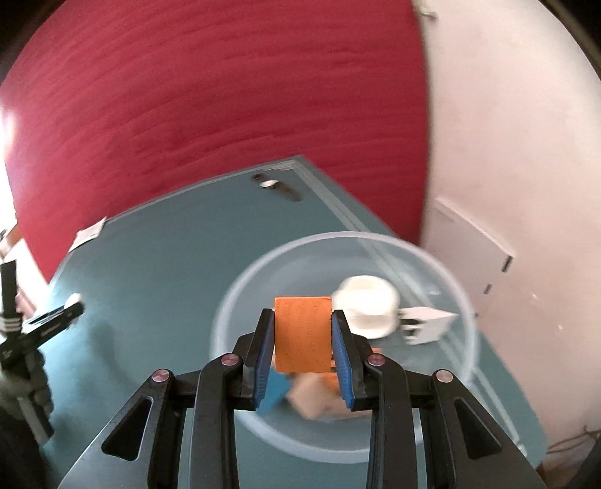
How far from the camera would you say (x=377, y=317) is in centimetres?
18.9

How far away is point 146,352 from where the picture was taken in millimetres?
205

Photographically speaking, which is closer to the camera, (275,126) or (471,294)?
(275,126)

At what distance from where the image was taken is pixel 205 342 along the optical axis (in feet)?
0.70

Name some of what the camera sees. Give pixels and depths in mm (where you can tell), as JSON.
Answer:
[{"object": "pale wall", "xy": [507, 132]}, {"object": "orange block", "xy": [302, 335], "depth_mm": 113}]

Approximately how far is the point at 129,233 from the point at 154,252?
0.16 meters

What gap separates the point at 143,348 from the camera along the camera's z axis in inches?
8.21

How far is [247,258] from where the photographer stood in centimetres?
31.0

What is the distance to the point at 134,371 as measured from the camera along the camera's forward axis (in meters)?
0.18

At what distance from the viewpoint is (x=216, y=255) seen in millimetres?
322

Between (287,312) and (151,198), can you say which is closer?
(287,312)

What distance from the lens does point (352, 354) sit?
79 millimetres

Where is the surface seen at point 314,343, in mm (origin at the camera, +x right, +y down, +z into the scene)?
(6, 44, 112)

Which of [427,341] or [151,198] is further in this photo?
[151,198]

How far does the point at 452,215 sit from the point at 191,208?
84.5 centimetres

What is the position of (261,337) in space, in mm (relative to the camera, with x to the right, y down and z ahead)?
(-16, 33, 90)

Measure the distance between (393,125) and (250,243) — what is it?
63.0 cm

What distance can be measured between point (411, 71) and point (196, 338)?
0.90 metres
